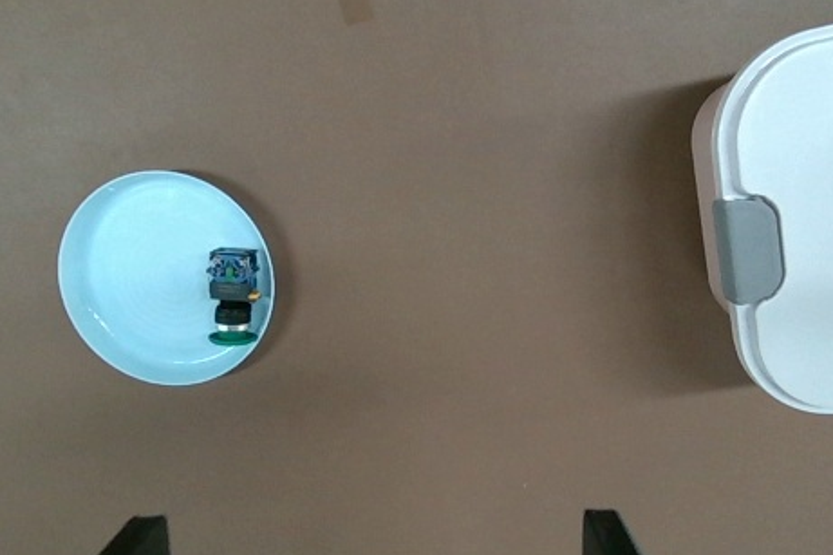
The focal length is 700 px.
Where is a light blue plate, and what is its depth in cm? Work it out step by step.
Position in the image: (140, 239)
Edges: (166, 172), (166, 384)
Size in pixels = 384 − 172 = 212 px
True size ≈ 18.3 cm
Depth = focal length × true size / size in pixels = 700 × 18.3 / 212 = 60.4 cm
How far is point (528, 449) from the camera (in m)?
0.616
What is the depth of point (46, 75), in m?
0.574
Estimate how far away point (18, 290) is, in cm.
61.5
